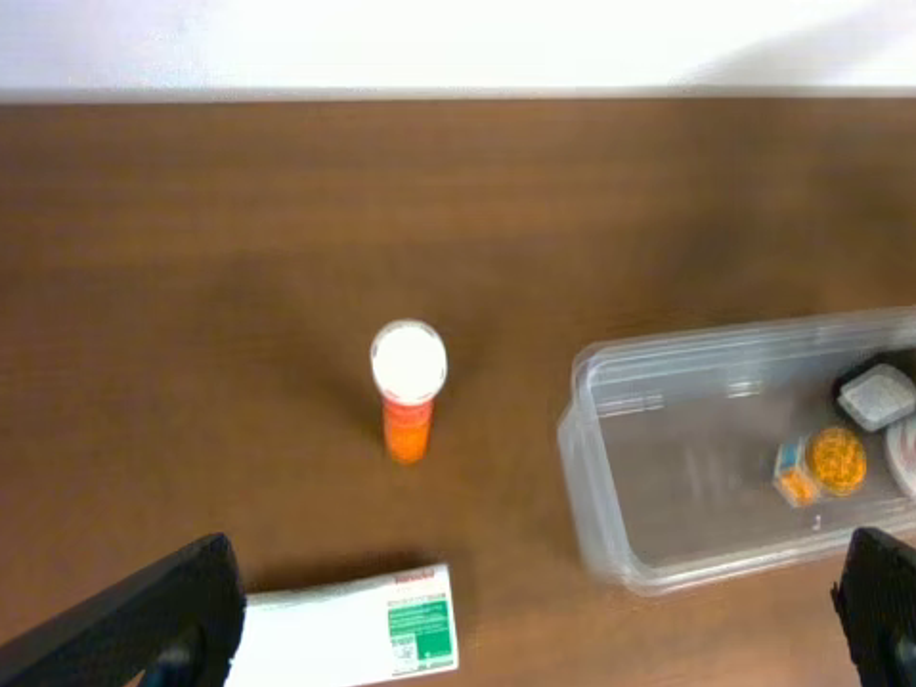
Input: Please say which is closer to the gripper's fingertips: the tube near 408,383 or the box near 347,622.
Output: the tube
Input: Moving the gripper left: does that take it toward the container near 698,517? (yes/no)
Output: no
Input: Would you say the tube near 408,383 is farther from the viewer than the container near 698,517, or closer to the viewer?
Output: closer
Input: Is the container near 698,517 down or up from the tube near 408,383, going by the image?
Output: down
